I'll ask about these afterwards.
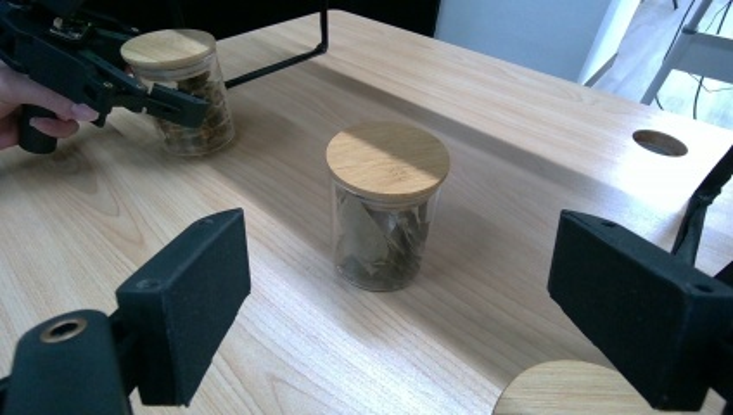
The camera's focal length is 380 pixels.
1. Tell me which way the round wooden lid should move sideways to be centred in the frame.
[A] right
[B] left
A
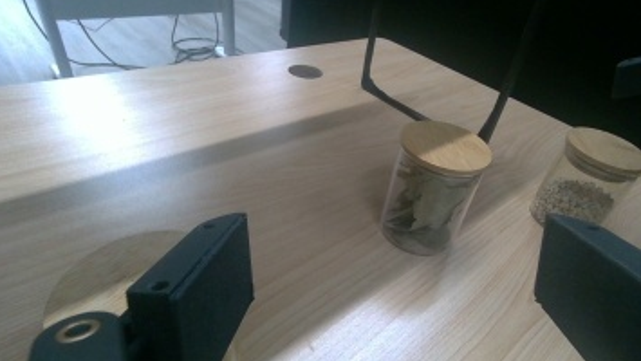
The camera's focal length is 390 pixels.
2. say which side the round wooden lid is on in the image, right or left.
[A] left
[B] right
B
